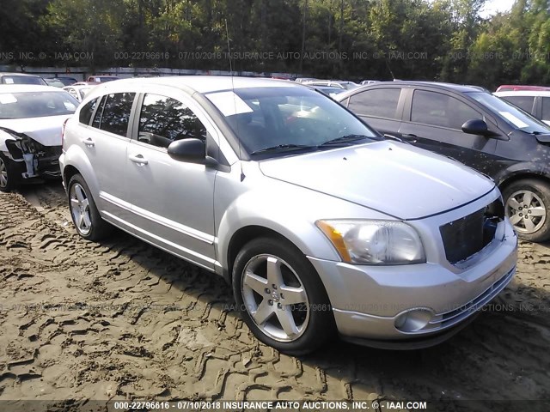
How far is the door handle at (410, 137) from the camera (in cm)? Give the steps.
Opposite edges: (402, 137), (417, 138)
Real size: about 19.5 cm
Size in the image = sqrt((417 - 402)^2 + (138 - 137)^2) = 15 px
Focal length: about 450 px
Distance = focal length * real size / size in the image = 450 * 19.5 / 15 = 585.0 cm
